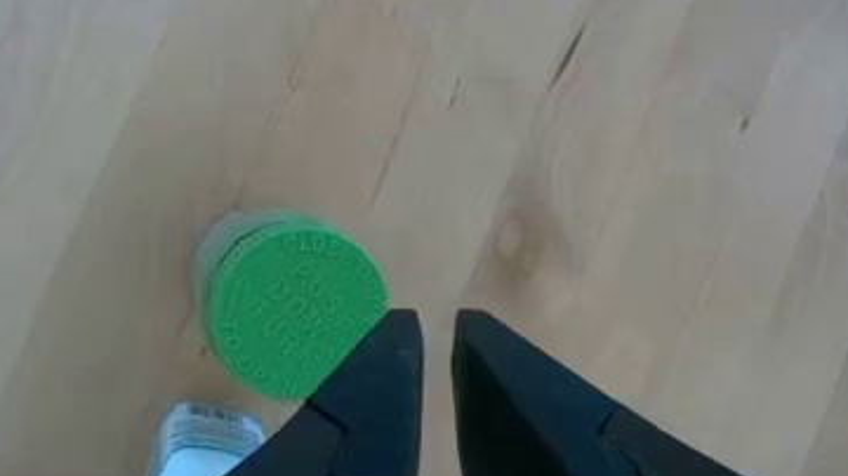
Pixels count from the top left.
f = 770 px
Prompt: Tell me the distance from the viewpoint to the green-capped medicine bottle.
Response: 7 inches.

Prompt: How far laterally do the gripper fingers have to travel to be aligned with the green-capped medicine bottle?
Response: 1 inch to the left.

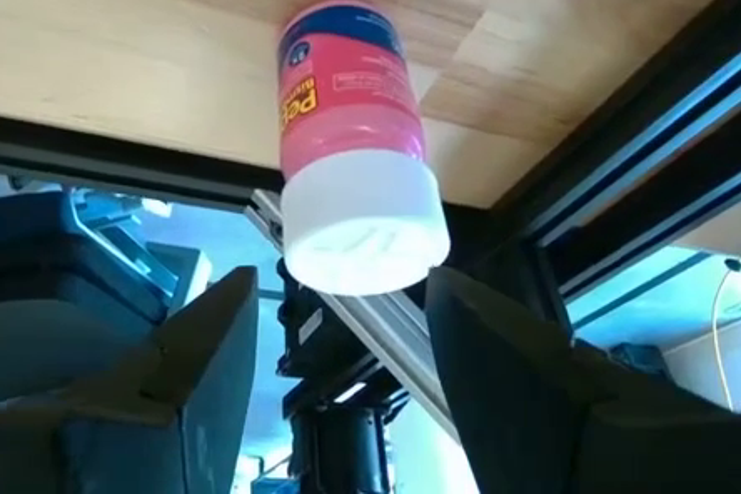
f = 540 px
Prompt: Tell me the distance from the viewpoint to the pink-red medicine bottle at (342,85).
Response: 6 inches.

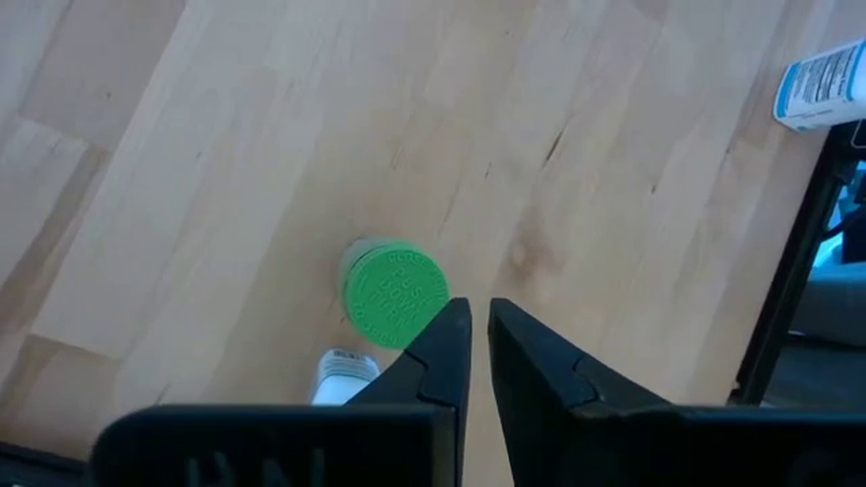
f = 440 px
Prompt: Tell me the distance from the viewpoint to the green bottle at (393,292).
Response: 7 inches.

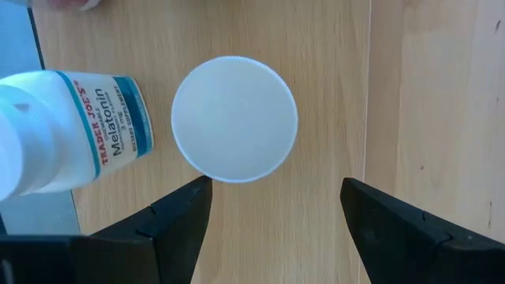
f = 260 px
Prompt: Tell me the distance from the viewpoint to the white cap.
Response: 4 inches.

